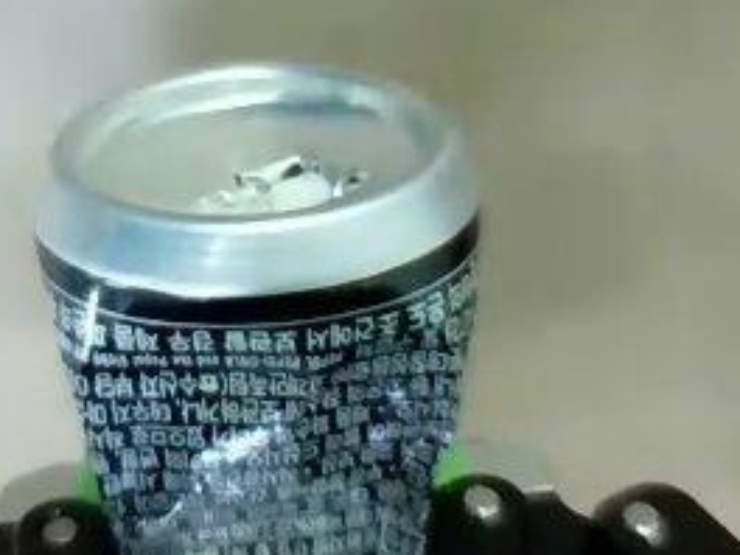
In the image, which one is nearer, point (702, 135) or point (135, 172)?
point (135, 172)

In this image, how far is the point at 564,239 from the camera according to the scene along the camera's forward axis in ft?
0.549

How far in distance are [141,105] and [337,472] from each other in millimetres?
48

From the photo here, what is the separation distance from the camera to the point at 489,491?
11.4 centimetres

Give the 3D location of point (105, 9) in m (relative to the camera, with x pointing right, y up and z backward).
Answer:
(-0.040, 0.041, -0.149)

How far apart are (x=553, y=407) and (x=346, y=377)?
0.089 meters

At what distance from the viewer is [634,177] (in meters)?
0.161

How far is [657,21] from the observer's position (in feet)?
0.483

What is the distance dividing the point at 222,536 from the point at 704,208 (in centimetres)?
9.8

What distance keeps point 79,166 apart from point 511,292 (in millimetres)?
88

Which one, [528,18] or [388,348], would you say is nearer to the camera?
[388,348]

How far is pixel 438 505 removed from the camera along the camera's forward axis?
0.372 ft

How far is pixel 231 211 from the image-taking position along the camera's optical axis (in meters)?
0.102

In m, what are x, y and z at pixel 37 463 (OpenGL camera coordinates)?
(-0.066, -0.039, -0.197)

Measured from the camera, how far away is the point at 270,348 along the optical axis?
0.100 m

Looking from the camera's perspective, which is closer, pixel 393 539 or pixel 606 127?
pixel 393 539

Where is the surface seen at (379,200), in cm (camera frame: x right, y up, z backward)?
(0.1, 0.7, -10.0)

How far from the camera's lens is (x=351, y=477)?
0.109 metres

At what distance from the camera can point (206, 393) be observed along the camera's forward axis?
4.00 inches

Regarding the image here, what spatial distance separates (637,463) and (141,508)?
0.367 ft
